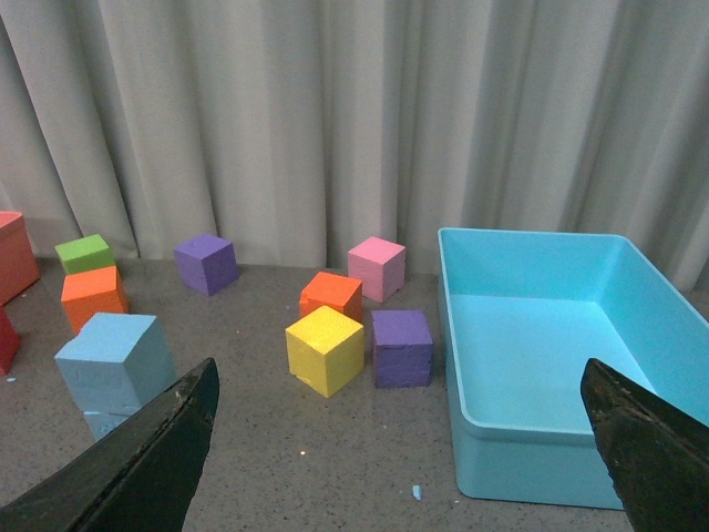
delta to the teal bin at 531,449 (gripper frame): 120 mm to the right; 203 mm down; 137 mm forward.
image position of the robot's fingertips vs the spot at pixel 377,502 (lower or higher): Higher.
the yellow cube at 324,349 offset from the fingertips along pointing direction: 263 mm.
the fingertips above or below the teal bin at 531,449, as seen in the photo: Above.
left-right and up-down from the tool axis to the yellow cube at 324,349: 40 mm to the left; 216 mm down.
